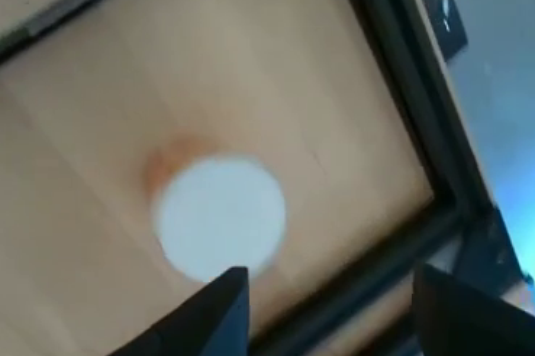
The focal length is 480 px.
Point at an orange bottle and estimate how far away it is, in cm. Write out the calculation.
Location: (219, 214)
Endpoints: (153, 217), (283, 195)
Size in the image = sqrt((283 - 153)^2 + (217 - 195)^2) = 132 px
Real size ≈ 4.3 cm
Depth = focal length * real size / size in the image = 480 * 4.3 / 132 = 15.6 cm
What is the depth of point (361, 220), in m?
0.26
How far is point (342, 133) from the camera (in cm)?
24.2
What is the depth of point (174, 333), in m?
0.07
